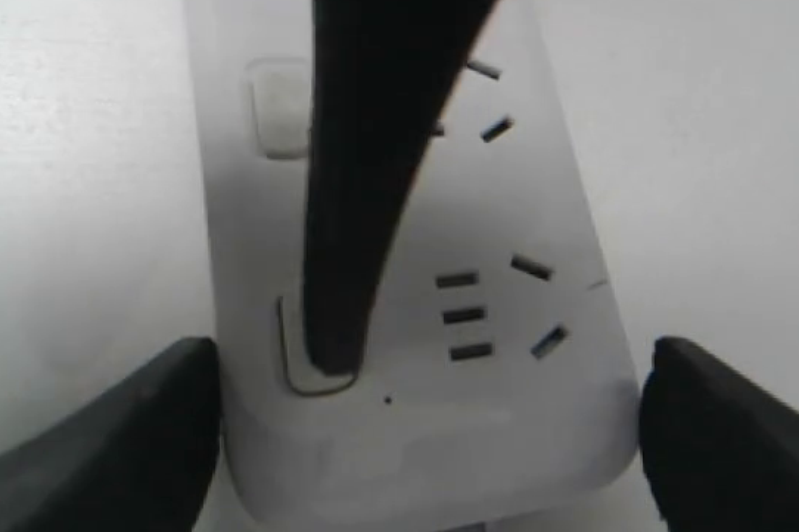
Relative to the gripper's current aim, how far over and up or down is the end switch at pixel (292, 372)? It needs 2.3 cm to the left and 1.2 cm up.
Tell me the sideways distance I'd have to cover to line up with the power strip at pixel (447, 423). Should be 0.1 cm to the right.
